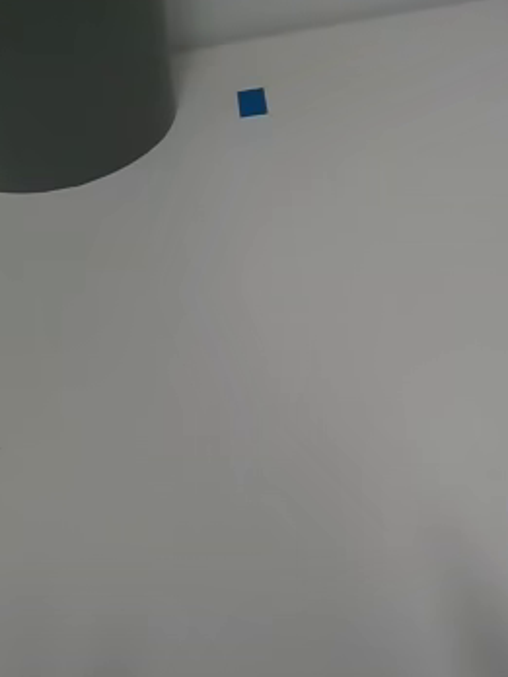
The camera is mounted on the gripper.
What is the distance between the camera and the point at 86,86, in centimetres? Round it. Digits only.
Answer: 45
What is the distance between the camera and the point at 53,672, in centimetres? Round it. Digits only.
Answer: 27
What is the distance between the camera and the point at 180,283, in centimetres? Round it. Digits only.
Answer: 40
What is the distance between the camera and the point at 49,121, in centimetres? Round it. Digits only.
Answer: 45
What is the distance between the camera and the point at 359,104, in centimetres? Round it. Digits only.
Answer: 50
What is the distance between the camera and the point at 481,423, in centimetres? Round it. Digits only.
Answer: 31
